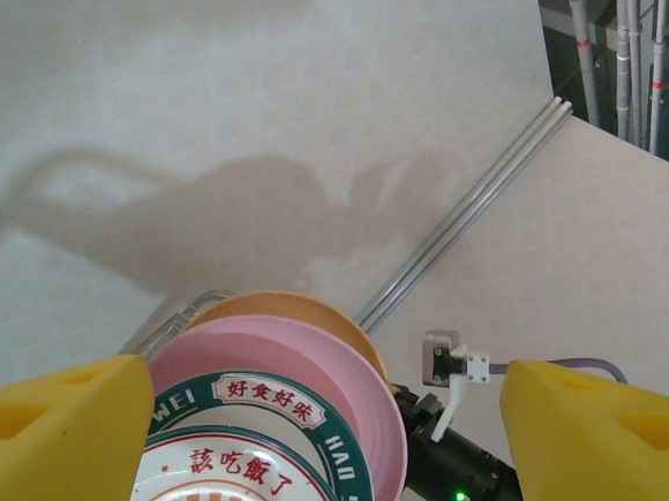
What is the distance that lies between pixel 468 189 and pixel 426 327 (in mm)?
262

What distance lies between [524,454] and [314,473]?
0.690 ft

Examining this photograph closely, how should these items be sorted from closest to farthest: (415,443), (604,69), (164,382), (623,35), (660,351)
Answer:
(164,382) < (415,443) < (660,351) < (623,35) < (604,69)

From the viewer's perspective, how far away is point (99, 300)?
19.66 inches

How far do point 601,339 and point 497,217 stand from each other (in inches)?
10.11

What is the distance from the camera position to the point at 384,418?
1.035ft

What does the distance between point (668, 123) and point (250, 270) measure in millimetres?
3525

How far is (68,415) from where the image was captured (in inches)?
2.65

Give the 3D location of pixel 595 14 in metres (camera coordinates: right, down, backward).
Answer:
(1.632, -1.478, -2.808)

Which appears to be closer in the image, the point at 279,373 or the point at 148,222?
the point at 279,373

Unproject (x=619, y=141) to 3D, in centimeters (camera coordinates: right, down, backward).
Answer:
(46.6, -17.9, -74.0)

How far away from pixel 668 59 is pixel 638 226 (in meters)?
2.584

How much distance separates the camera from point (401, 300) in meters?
0.867

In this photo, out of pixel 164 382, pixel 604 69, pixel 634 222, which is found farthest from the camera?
pixel 604 69

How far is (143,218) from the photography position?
0.462 m

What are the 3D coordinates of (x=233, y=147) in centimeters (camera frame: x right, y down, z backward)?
(-10.6, -10.8, -46.9)

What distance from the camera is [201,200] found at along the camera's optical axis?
1.608 feet

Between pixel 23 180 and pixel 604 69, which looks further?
pixel 604 69

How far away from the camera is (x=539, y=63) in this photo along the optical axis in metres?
0.690

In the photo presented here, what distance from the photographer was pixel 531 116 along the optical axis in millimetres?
782

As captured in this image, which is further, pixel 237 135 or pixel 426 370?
pixel 237 135

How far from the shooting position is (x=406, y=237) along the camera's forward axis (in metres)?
0.794

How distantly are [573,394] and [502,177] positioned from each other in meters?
0.792
